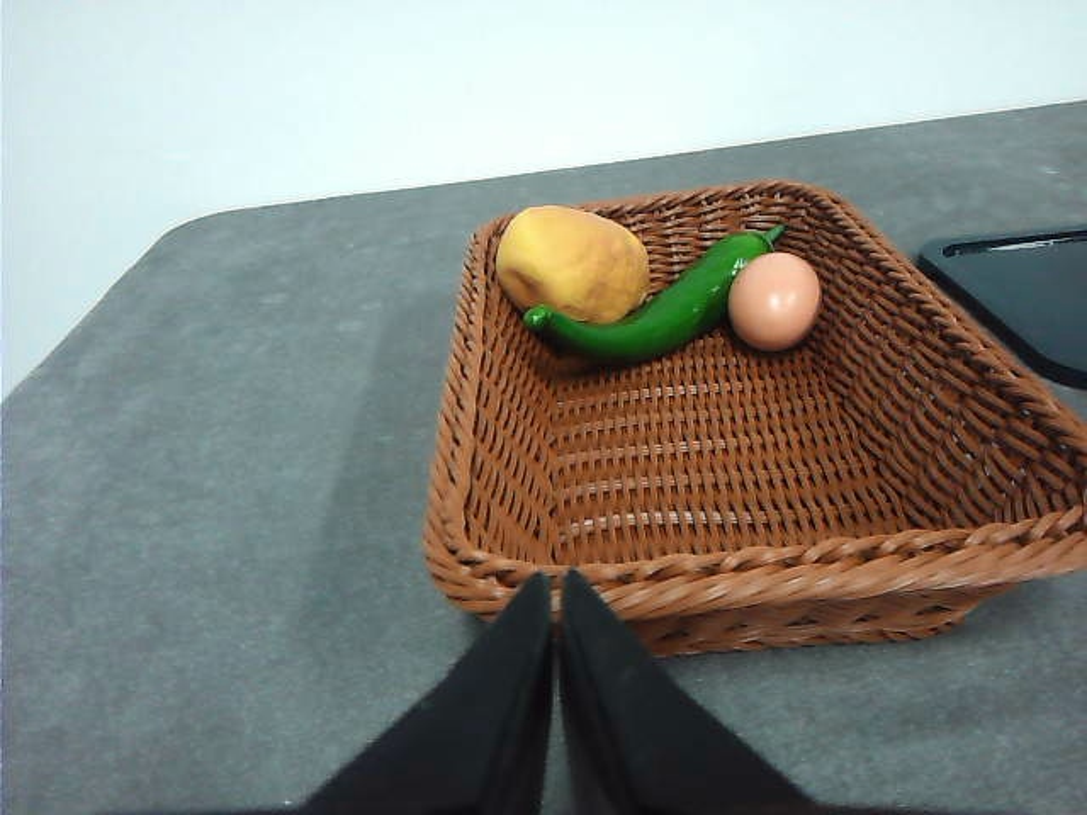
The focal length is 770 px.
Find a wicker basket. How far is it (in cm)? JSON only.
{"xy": [846, 488], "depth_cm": 29.5}
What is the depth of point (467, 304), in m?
0.34
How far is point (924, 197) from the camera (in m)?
0.56
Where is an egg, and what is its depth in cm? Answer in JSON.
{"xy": [775, 296], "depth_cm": 35.7}
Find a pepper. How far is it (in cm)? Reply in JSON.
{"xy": [692, 304], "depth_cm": 38.0}
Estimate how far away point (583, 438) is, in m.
0.34
